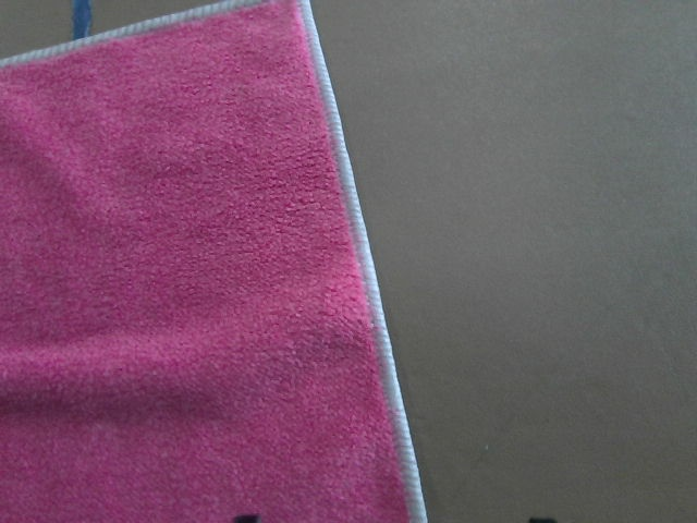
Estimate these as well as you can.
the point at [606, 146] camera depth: 20.2 cm
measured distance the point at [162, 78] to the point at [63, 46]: 5.5 cm
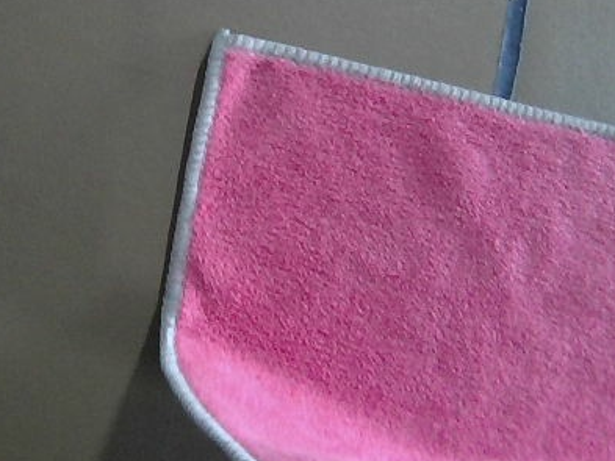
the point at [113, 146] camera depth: 24.8 cm
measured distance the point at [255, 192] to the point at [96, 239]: 5.8 cm
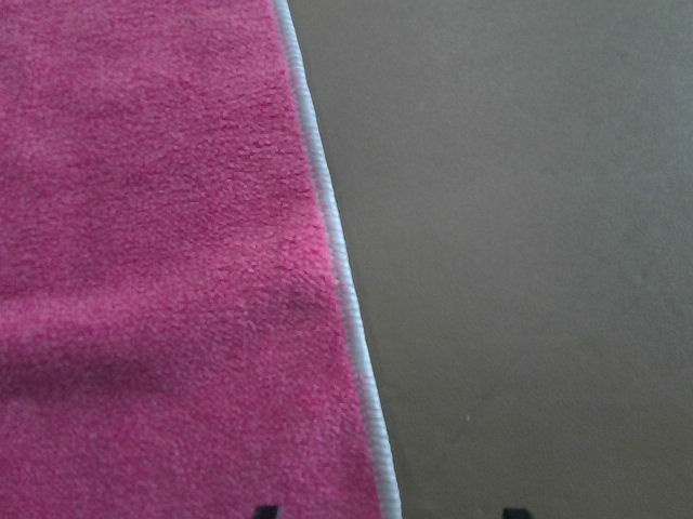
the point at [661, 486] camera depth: 15.2 cm
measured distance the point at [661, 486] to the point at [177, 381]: 15.3 cm
